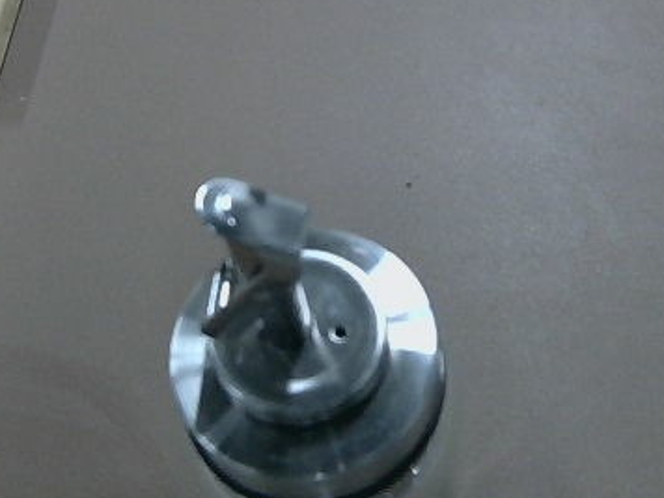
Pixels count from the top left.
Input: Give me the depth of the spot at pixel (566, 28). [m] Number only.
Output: 0.407
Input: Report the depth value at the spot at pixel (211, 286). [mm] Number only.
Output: 165
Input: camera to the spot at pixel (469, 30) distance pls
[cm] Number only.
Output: 41.3
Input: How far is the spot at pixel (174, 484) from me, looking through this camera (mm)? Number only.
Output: 321
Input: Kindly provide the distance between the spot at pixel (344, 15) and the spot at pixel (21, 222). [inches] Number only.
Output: 7.2
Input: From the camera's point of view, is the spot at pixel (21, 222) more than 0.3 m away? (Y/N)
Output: Y.
